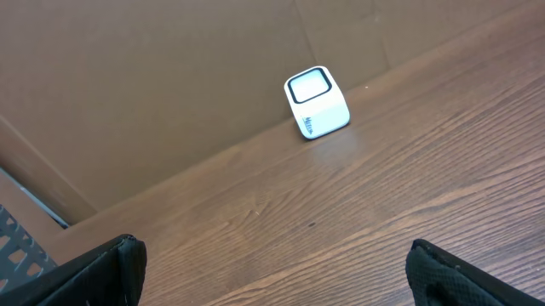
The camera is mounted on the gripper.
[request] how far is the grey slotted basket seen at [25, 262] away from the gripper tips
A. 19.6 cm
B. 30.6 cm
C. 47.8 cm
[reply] B.
